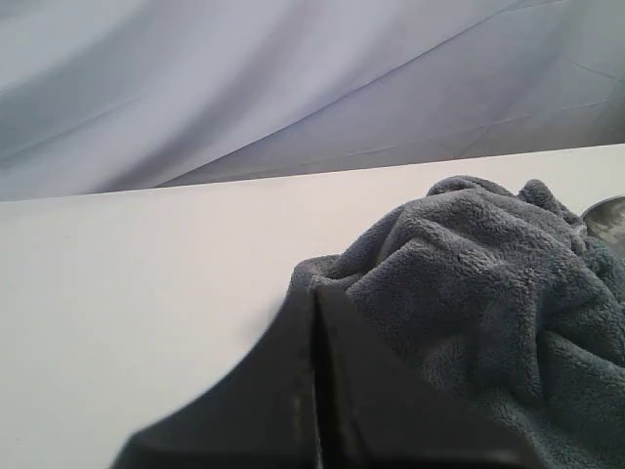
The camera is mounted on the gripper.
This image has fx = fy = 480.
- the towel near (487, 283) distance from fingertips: 22.2 centimeters
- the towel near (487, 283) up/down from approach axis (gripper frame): 8.0 centimeters down
